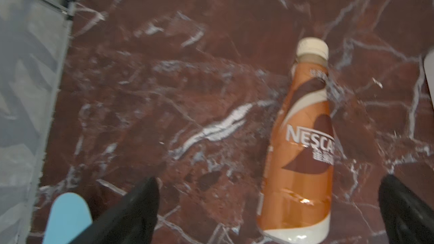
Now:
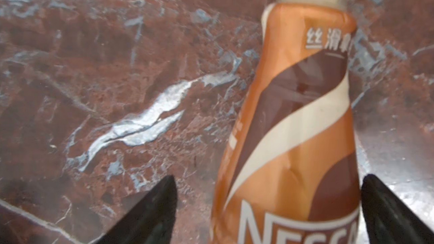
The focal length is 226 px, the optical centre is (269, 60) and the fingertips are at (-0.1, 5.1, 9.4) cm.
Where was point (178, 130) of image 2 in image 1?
[241, 131]
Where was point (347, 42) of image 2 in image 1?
[325, 77]
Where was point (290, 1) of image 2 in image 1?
[304, 61]
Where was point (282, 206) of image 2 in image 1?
[303, 124]
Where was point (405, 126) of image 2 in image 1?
[357, 126]
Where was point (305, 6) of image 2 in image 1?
[310, 63]
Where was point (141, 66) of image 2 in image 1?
[226, 96]
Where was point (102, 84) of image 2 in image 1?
[202, 105]
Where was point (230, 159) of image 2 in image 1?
[283, 114]
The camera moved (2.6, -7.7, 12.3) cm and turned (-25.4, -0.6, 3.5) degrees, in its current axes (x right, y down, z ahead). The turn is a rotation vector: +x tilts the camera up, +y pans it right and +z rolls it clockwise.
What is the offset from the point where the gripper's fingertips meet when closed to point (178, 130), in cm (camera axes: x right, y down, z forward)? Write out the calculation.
In image 1: (241, 131)
Lens distortion: small
Without the rotation = (241, 131) rotated by (25.4, 0.6, -3.5) degrees = (246, 30)
Parallax in y = 30 - 130 = -100 px
Pixels from centre = 30 - 60 = -30 px
Depth = (focal length · move down - pixels from centre · move ahead) / parallax = (226 · (-7.7) - (-30) · 12.3) / (-100) = (-1740.2 - (-369)) / (-100) = -1371.2 / (-100) = 13.7 cm
Right of the camera ≈ -5.5 cm
Down from the camera ≈ 4.0 cm
Offset = (right, down, depth) - fingertips = (-5.5, 4.0, 13.7) - (-0.1, 5.1, 9.4) = (-5.4, -1.1, 4.3) cm
Between the fingers? no
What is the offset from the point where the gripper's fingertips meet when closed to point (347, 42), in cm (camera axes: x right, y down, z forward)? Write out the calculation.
In image 1: (325, 77)
Lens distortion: small
Without the rotation = (325, 77) rotated by (25.4, 0.6, -3.5) degrees = (329, -31)
Parallax in y = -31 - 42 = -73 px
Pixels from centre = -31 - 60 = -91 px
Depth = (focal length · move down - pixels from centre · move ahead) / parallax = (226 · (-7.7) - (-91) · 12.3) / (-73) = (-1740.2 - (-1119.3)) / (-73) = -620.9 / (-73) = 8.5 cm
Right of the camera = (x - centre x) · depth / focal length = (347 - 269) · 8.5 / 226 = 2.9 cm
Down from the camera = (y - centre y) · depth / focal length = (42 - 60) · 8.5 / 226 = -0.7 cm
Offset = (right, down, depth) - fingertips = (2.9, -0.7, 8.5) - (-0.1, 5.1, 9.4) = (3.0, -5.8, -0.9) cm
Between the fingers? no
